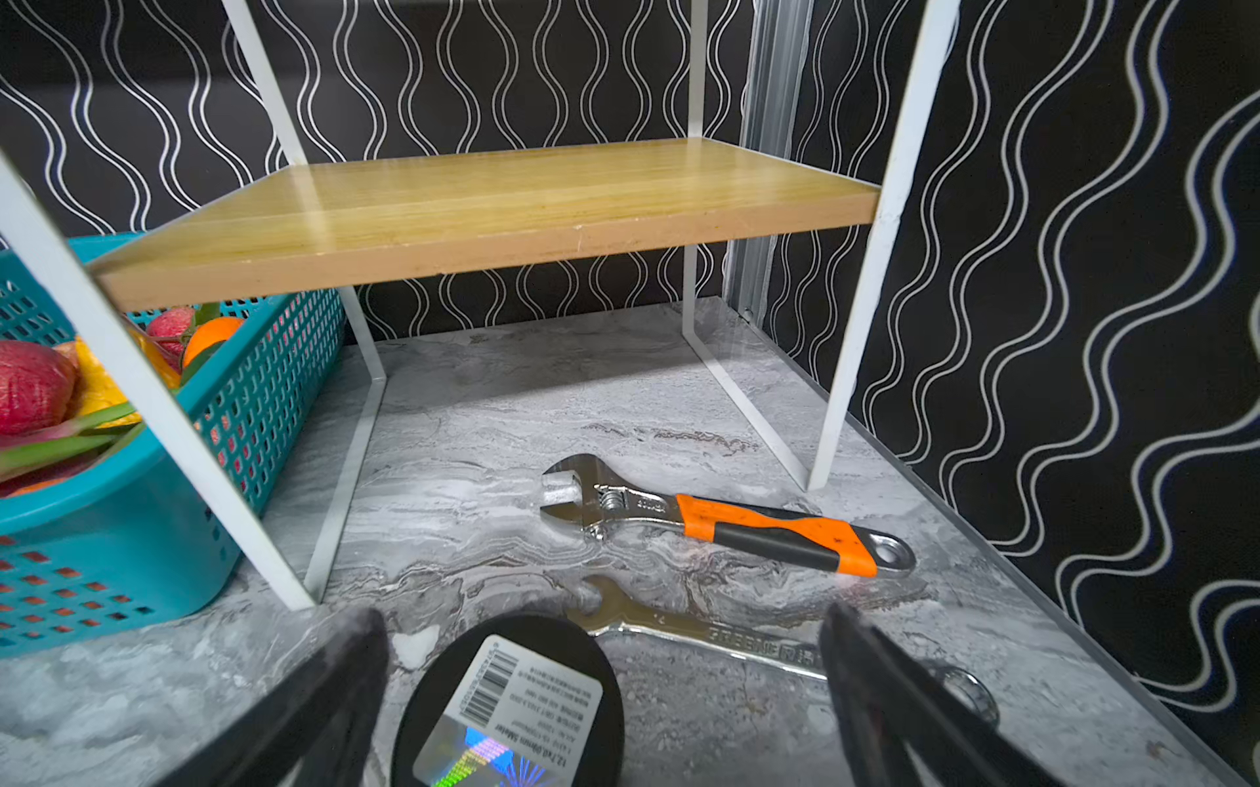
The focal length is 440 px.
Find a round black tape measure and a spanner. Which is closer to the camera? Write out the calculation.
Round black tape measure: at (479, 758), depth ≈ 15.3 cm
Spanner: at (816, 542), depth ≈ 22.7 cm
Depths: 15.3 < 22.7
Closer to the camera: round black tape measure
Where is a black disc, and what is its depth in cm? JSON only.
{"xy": [548, 635], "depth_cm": 18.5}
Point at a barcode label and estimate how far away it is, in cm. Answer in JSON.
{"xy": [483, 700], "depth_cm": 16.7}
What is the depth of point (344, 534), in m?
0.25
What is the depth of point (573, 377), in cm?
38.0
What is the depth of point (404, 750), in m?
0.16
